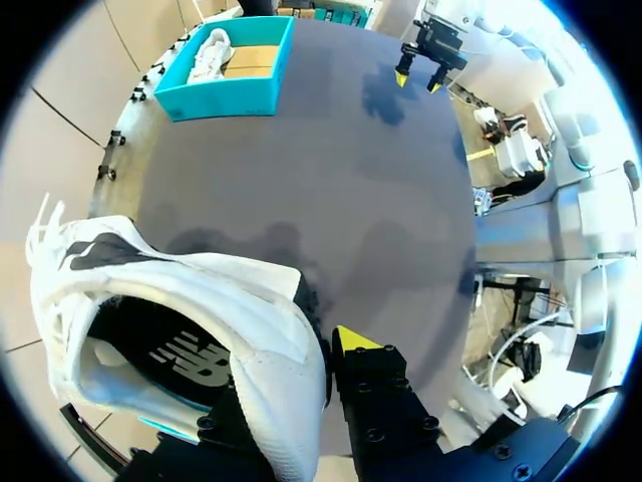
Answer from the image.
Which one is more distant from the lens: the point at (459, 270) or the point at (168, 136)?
The point at (459, 270).
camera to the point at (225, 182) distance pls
About 44 centimeters.
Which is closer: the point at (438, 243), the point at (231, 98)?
The point at (231, 98).
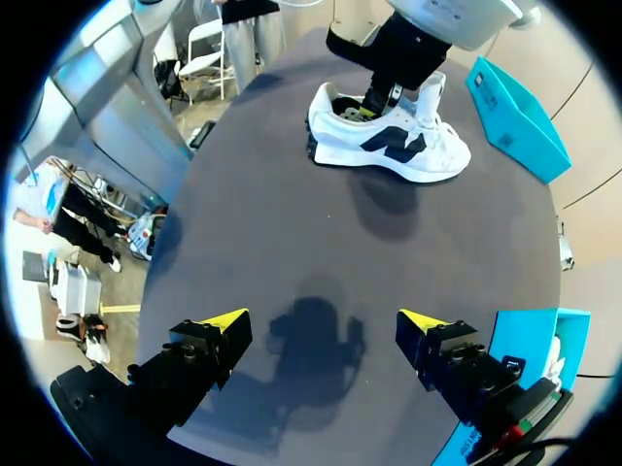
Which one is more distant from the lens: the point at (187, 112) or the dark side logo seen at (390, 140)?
The point at (187, 112).
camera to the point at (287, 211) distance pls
About 30 centimeters.
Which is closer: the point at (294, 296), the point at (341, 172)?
The point at (294, 296).
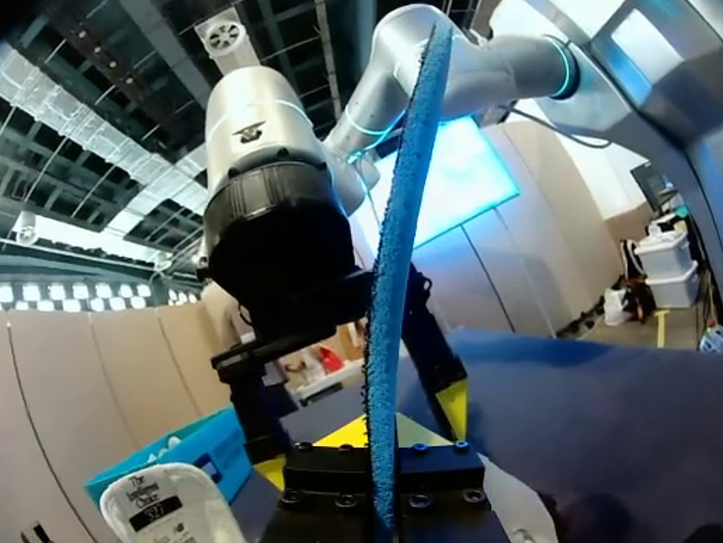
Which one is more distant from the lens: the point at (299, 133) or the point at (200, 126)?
The point at (200, 126).
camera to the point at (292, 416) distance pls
About 86 centimeters.
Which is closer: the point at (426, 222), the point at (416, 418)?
The point at (416, 418).
